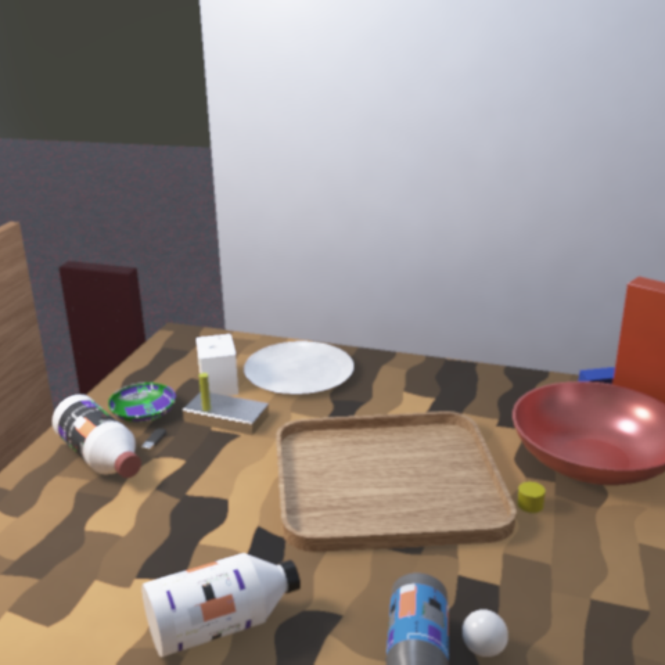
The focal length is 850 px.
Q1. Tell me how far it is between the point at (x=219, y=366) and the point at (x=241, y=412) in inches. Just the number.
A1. 4

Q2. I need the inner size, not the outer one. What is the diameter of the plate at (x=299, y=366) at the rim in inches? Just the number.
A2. 6

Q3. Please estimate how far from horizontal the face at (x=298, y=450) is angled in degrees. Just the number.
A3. 0

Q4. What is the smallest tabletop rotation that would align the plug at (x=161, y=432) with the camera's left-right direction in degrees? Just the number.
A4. 72

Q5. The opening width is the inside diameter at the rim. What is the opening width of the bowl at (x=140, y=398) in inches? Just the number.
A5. 4

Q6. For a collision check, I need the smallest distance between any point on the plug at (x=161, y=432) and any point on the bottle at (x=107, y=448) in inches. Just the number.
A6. 1

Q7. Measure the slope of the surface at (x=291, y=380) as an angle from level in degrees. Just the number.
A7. 0

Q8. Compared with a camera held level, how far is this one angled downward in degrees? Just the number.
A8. 26

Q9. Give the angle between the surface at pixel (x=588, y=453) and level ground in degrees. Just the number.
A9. 0

